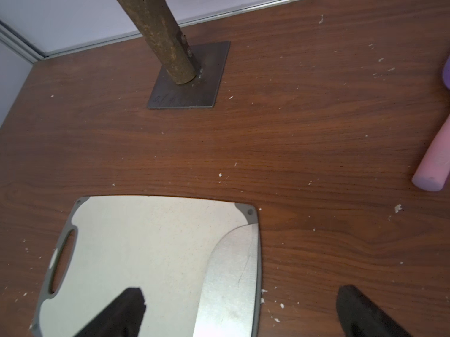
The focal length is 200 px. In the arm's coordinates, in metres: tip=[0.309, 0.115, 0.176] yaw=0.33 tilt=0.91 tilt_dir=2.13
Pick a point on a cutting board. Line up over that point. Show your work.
Cutting board: pixel (147, 240)
Spot straight below the gripper: (272, 280)
Error right in the image ~ -0.184 m
Error up in the image ~ 0.047 m
Image right, in the arm's axes = (cos(yaw), sin(yaw)) = (cos(0.33), sin(0.33)) = (0.946, 0.324)
Image up, in the arm's axes = (-sin(yaw), cos(yaw)) = (-0.324, 0.946)
Move = error right * image right + error up * image up = -0.184 * (0.946, 0.324) + 0.047 * (-0.324, 0.946) = (-0.189, -0.015) m
Target = tip + move = (0.309, 0.115) + (-0.189, -0.015) = (0.120, 0.100) m
Distance to move = sqrt((-0.189)**2 + (-0.015)**2) = 0.190 m
Lined up already (within 0.02 m)? 0.190 >= 0.02, so no
